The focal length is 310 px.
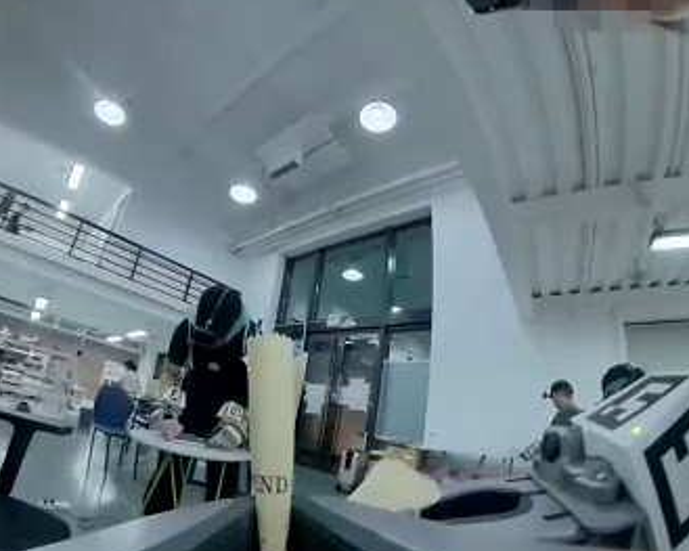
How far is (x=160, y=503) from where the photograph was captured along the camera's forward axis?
98.2 centimetres

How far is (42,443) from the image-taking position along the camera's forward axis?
1775 millimetres

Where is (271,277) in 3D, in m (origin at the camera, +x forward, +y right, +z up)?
(5.859, -1.354, -0.015)

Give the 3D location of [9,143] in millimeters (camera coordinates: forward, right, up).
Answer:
(3354, -5200, 2613)

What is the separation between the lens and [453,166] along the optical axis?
4483mm

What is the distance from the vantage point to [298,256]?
20.175 ft

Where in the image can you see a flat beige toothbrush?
[273,436]

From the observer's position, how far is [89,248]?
416.8 cm

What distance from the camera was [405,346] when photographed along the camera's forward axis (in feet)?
14.216

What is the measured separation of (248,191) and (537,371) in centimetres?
480.8

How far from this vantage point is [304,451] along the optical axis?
4.177 meters

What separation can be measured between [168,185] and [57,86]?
97.76 inches

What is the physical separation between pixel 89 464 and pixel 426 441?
339.0 cm

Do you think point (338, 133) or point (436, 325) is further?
point (338, 133)

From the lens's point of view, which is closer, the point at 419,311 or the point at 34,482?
the point at 34,482

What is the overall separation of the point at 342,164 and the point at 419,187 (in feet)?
3.983

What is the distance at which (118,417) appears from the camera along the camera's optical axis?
1.921 metres
